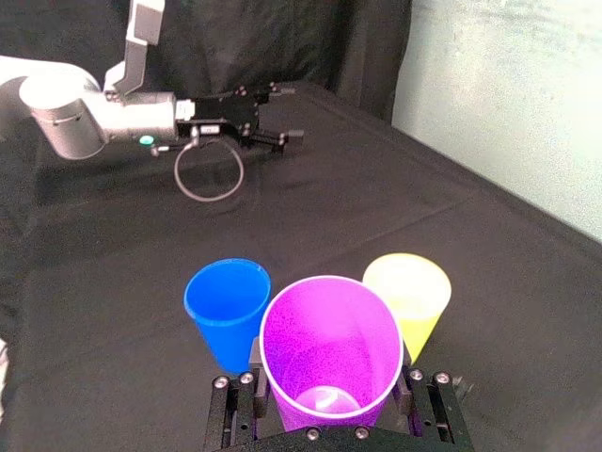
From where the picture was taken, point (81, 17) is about 26.8 inches away.
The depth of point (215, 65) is 32.0 inches.
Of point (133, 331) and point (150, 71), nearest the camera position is point (133, 331).
